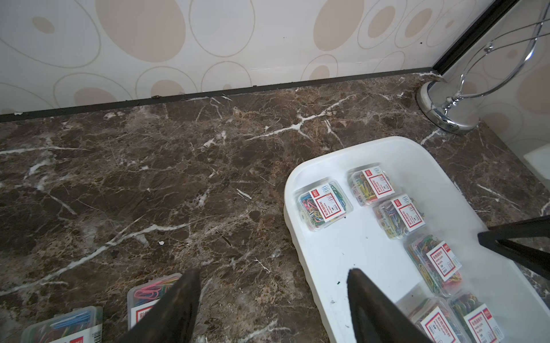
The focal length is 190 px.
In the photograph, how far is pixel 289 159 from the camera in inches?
12.91

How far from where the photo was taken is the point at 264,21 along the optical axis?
32.9 centimetres

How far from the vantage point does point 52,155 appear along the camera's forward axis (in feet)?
0.856

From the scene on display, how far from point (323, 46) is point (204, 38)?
24.2 centimetres

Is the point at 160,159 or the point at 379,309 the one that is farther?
the point at 160,159

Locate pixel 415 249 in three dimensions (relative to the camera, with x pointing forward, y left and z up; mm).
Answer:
(279, -207, -106)

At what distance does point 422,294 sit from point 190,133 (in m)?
0.406

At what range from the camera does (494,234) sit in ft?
0.771

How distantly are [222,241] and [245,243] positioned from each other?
0.031 metres

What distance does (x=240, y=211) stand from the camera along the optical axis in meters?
0.274

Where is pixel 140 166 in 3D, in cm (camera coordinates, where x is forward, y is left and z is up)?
(27.6, 19.0, 0.6)

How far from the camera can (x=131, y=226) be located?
0.792 feet

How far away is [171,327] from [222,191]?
0.714 feet

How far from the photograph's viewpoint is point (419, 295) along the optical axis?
26.2 centimetres

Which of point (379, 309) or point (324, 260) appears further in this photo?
point (324, 260)

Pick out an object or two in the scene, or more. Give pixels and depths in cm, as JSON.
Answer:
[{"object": "tabletop", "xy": [178, 178], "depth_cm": 27.9}]

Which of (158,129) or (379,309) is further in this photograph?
(158,129)

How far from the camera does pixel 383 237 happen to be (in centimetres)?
29.1
